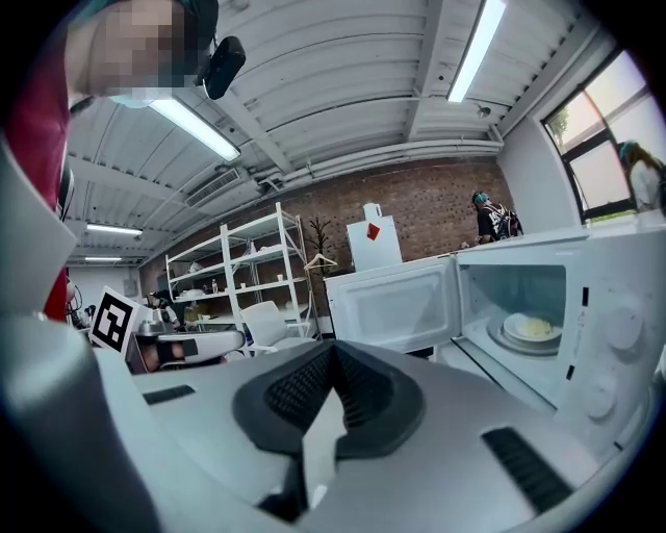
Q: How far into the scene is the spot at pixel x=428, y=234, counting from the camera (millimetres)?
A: around 1999 millimetres
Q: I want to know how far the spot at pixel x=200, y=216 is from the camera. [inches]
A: around 106.2 inches
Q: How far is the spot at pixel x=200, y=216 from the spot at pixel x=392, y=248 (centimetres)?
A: around 374.7 centimetres
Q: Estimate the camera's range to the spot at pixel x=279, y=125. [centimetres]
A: around 142.2 centimetres
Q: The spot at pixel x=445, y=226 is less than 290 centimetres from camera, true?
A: yes
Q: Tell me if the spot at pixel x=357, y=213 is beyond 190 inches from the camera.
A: no
